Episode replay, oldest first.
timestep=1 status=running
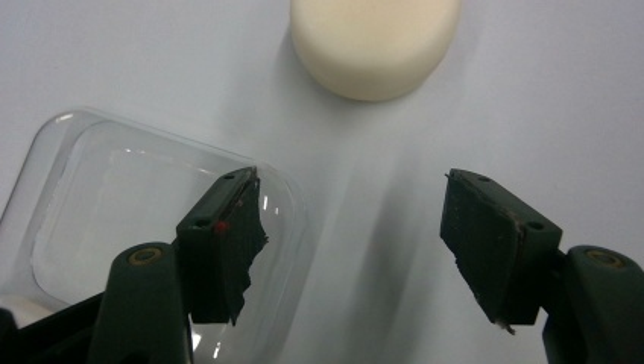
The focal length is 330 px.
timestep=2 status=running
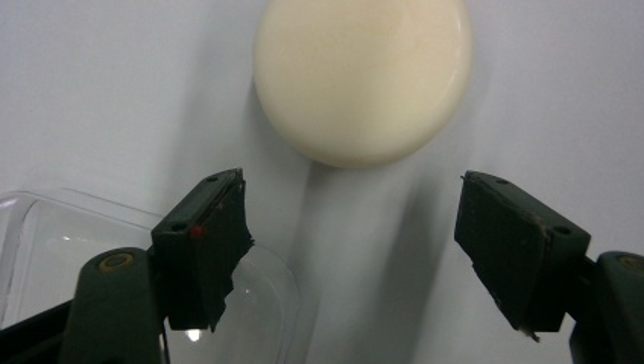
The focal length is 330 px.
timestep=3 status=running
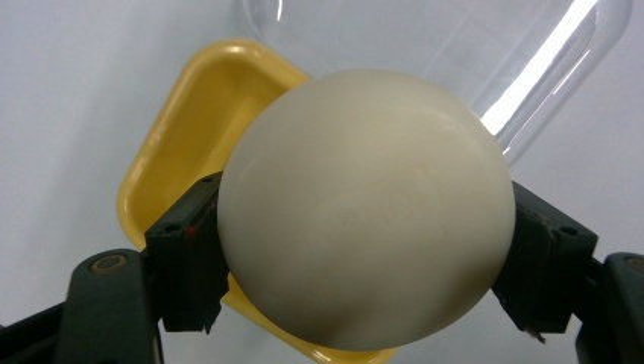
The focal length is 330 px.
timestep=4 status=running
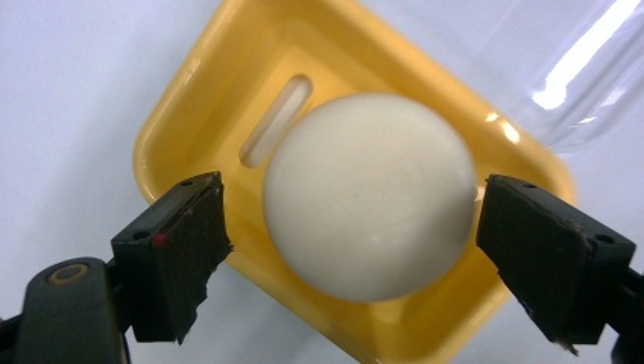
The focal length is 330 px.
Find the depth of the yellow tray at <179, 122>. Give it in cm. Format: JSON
{"answer_cm": 12.3}
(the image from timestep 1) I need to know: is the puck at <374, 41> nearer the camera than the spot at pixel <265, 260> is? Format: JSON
{"answer": true}
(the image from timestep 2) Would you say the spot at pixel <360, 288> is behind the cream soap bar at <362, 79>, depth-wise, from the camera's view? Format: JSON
{"answer": true}
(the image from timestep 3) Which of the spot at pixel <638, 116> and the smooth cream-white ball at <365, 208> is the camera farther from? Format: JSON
{"answer": "spot at pixel <638, 116>"}
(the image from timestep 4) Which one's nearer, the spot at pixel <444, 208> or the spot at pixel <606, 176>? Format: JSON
{"answer": "spot at pixel <444, 208>"}
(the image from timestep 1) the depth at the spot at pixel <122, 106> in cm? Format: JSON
{"answer_cm": 17.1}
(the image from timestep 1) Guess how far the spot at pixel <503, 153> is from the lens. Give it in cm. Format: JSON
{"answer_cm": 13.8}
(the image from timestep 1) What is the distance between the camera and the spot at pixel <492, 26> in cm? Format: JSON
{"answer_cm": 14.6}
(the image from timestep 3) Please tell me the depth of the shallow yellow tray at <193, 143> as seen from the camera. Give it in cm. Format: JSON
{"answer_cm": 14.8}
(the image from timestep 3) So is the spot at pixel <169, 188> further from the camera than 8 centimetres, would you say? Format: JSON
{"answer": true}
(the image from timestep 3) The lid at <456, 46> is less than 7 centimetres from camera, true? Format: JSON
{"answer": false}
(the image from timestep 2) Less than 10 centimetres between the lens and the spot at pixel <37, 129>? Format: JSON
{"answer": false}
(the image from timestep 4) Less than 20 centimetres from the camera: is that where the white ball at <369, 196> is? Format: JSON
{"answer": true}
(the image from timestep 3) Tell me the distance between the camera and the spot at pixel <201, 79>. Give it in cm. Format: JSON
{"answer_cm": 12.3}
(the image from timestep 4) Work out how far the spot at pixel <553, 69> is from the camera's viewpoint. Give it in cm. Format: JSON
{"answer_cm": 13.4}
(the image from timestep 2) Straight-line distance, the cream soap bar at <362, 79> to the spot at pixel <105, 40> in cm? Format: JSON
{"answer_cm": 12.4}
